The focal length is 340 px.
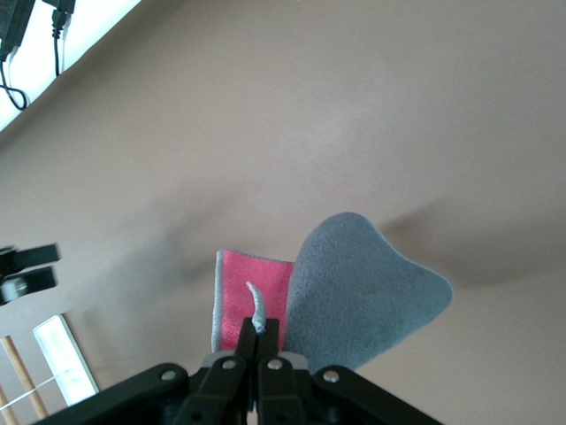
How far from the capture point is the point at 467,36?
1.361 ft

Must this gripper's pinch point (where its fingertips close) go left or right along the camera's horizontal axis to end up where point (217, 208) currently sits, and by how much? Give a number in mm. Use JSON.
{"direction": "left", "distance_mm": 104}

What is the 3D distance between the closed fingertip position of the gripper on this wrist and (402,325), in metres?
0.08

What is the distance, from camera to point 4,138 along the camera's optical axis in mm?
756

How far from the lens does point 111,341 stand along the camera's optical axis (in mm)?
721

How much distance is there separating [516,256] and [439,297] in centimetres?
29.7

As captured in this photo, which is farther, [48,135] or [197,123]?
[48,135]

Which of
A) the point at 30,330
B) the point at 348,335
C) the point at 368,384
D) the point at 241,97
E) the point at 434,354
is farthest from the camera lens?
the point at 30,330

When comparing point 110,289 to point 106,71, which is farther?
point 110,289

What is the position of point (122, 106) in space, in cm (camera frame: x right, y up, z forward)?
(-29.8, 19.6, 62.2)

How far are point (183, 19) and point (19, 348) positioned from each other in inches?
34.32

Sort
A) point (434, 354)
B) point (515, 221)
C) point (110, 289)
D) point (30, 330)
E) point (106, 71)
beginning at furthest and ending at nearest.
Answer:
point (30, 330), point (110, 289), point (106, 71), point (434, 354), point (515, 221)

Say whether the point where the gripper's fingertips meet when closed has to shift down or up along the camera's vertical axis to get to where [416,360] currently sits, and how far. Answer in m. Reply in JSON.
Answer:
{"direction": "down", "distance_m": 0.152}

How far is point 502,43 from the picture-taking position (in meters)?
0.40

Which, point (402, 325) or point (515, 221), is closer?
point (402, 325)

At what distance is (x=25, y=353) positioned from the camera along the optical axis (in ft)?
2.75

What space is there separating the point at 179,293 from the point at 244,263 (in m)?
0.46

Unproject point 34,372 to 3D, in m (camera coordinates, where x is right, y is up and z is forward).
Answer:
(-0.619, -0.390, 0.835)

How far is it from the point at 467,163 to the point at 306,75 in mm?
250

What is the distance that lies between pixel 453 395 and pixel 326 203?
0.33 m

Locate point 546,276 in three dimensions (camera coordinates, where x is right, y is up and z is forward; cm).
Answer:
(32.3, -7.8, 41.9)

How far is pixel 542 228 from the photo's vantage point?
1.356 feet

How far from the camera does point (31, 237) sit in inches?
30.33

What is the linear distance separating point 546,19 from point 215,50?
436 millimetres

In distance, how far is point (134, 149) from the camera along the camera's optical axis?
625 mm

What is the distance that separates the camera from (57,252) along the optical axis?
451 millimetres

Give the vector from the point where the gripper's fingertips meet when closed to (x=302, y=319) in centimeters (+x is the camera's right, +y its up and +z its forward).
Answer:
(2.0, 0.7, 0.9)
